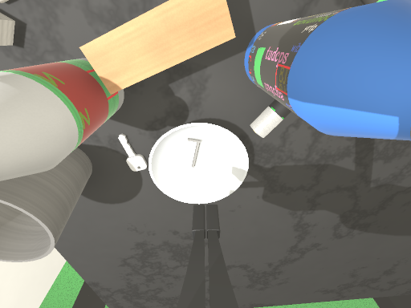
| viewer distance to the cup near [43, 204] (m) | 0.145 |
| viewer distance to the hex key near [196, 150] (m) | 0.213 |
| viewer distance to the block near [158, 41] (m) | 0.118 |
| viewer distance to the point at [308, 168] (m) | 0.246 |
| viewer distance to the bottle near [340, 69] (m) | 0.065 |
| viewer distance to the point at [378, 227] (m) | 0.328 |
